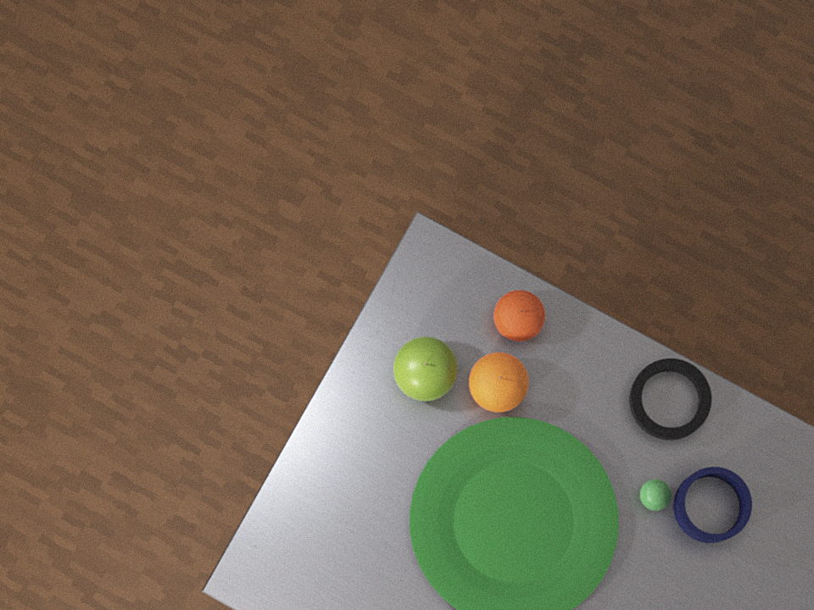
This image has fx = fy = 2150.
what is distance of the plate at (x=514, y=518) to the camera
(in feet)
Answer: 9.0 ft
Check: pixel (x=509, y=527) nearer than 4 ft to camera? Reply YES or NO.
Answer: NO
How far into the scene is the ball at (x=655, y=495), counting from the camera? (in feet)
Answer: 8.9 ft
the depth at pixel (x=167, y=241)? (in feet)
Answer: 11.7 ft
Distance of pixel (x=757, y=372) from the lens? (in feet)
Answer: 11.6 ft
In this picture, how far from the camera is pixel (x=423, y=535)? (in feet)
Answer: 8.9 ft
Estimate the distance from the camera to pixel (x=334, y=328). (in feet)
Answer: 11.6 ft
